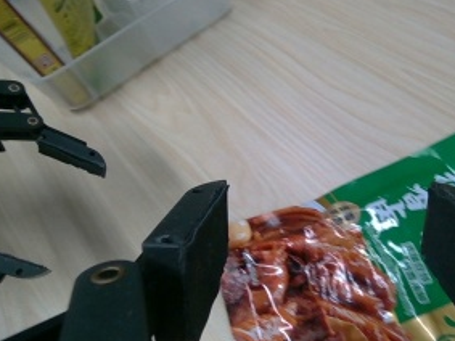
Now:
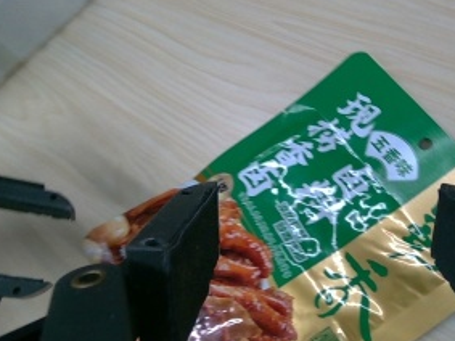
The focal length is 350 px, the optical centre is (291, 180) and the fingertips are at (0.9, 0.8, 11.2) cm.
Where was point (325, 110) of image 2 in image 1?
[452, 163]
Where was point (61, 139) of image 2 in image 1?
[188, 136]
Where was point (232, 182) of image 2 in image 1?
[359, 213]
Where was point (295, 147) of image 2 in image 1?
[421, 192]
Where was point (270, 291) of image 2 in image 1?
[392, 326]
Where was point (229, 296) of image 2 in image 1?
[351, 321]
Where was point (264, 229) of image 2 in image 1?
[389, 264]
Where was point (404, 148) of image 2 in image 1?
out of view
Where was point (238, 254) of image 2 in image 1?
[362, 283]
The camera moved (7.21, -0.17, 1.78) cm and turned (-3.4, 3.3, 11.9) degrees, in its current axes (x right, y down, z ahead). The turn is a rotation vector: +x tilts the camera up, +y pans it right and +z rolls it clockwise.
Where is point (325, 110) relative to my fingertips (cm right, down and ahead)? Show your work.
In image 1: (452, 163)
Lens distortion: small
Corrected for the turn = (452, 163) rotated by (3.4, -3.3, -11.9) degrees = (420, 113)
Shift in x = 420 - 325 = 95 px
Pixels from centre = 420 - 291 = 129 px
Depth = (focal length * move right - pixels from centre * move ahead) / shift = (350 * 7.21 - 129 * 1.78) / 95 = (2523.5 - 229.62) / 95 = 2293.88 / 95 = 24.1 cm
Right of the camera = (x - centre x) * depth / focal length = (325 - 291) * 24.1 / 350 = 2.3 cm
Down from the camera = (y - centre y) * depth / focal length = (110 - 180) * 24.1 / 350 = -4.8 cm
From the fingertips = (right, down, depth) - fingertips = (2.3, -4.8, 24.1) - (0.9, 0.8, 11.2) = (1.4, -5.6, 12.9) cm
Between the fingers? no
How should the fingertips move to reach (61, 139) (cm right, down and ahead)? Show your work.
In image 1: (188, 136)
Lens distortion: small
Corrected for the turn = (188, 136) rotated by (3.4, -3.3, -11.9) degrees = (156, 139)
Shift in x = 156 - 61 = 95 px
Pixels from centre = 156 - 291 = -135 px
Depth = (focal length * move right - pixels from centre * move ahead) / shift = (350 * 7.21 - (-135) * 1.78) / 95 = (2523.5 - (-240.3)) / 95 = 2763.8 / 95 = 29.1 cm
Right of the camera ~ -19.3 cm
Down from the camera ~ -3.4 cm
From the fingertips = (right, down, depth) - fingertips = (-19.3, -3.4, 29.1) - (0.9, 0.8, 11.2) = (-20.2, -4.2, 17.9) cm
Between the fingers? no
